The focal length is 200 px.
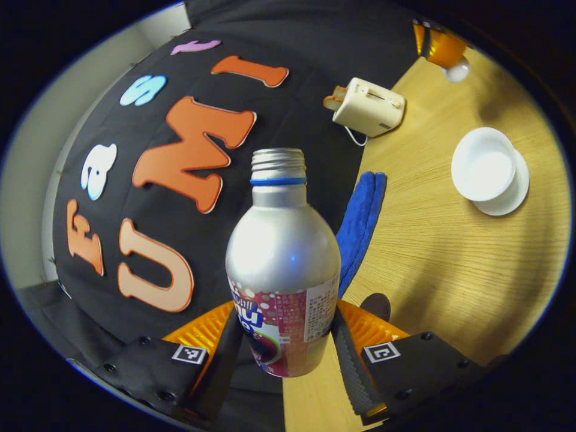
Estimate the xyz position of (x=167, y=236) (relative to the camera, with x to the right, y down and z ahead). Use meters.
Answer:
(-0.330, 0.061, 0.448)

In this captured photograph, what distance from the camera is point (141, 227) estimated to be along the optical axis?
441 mm

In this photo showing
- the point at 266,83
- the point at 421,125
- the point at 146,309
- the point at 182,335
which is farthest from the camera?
the point at 266,83

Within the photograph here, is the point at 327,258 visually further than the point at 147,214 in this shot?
No

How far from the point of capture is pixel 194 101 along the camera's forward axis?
0.481 metres

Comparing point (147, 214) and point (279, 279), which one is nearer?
point (279, 279)

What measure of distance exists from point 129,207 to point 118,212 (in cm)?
6.5

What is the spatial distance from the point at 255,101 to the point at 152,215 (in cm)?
51.0

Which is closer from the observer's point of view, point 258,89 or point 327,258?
point 327,258

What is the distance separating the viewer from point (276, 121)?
0.518 meters

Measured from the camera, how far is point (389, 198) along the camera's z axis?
1.249ft

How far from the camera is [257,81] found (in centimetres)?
52.5

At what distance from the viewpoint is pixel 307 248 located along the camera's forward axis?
0.083 metres

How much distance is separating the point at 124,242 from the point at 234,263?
598 mm

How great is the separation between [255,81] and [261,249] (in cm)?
72.5

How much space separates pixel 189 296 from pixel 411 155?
0.681 m

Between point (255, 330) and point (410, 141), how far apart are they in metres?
0.464

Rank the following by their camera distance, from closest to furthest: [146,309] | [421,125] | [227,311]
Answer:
[227,311]
[421,125]
[146,309]

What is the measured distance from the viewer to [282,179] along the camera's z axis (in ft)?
0.275

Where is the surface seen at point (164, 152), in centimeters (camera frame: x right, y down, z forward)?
(-36.7, -21.8, 45.8)

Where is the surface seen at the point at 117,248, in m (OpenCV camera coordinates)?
(-0.553, 0.118, 0.430)

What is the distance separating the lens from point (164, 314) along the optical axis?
425 mm

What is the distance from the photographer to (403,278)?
24.8 centimetres
